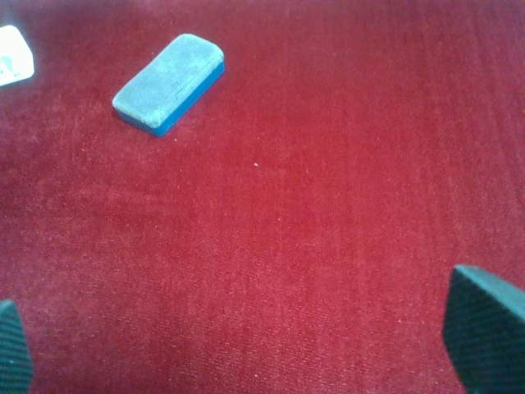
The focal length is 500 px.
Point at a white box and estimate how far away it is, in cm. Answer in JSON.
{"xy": [12, 53], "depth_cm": 50.7}
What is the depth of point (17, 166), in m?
0.47
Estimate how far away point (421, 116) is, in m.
0.47
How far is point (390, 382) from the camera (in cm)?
34.2
